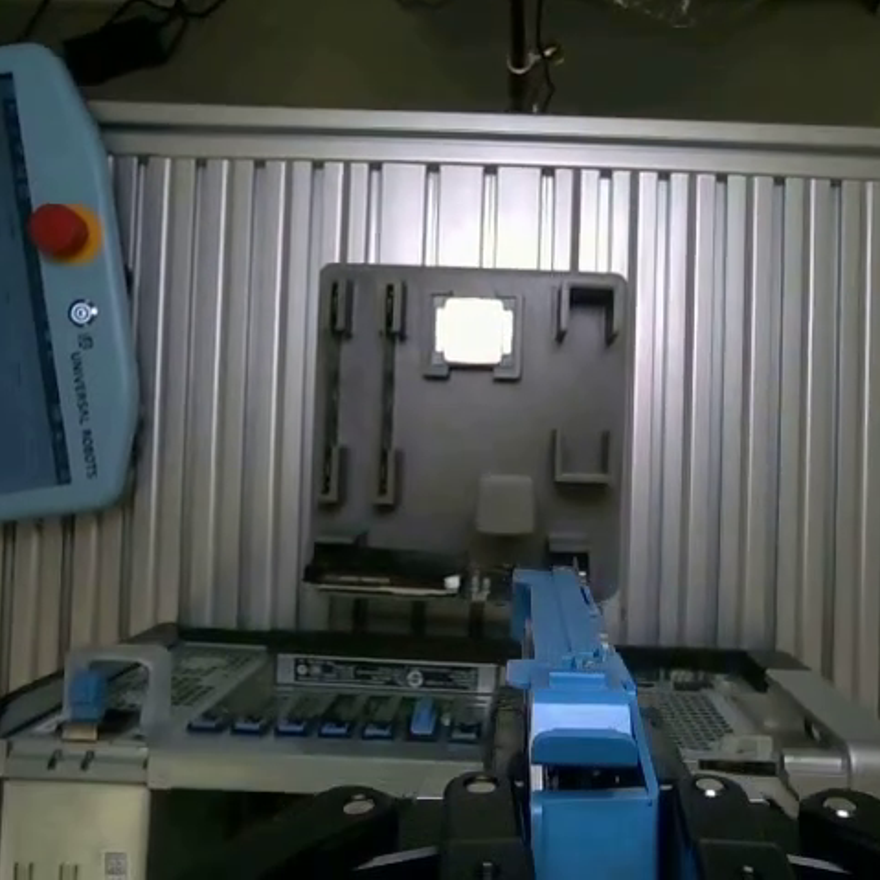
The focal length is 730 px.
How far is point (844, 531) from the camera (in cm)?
48.6
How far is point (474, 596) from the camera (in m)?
0.405
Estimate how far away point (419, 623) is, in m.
0.480
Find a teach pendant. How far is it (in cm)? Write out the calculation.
Pixel: (17, 291)
Edges: (35, 45), (35, 517)
Apparent size = 517 - 45 = 472 px
Real size ≈ 29.5 cm
Depth = focal length · real size / apparent size = 730 · 29.5 / 472 = 45.6 cm
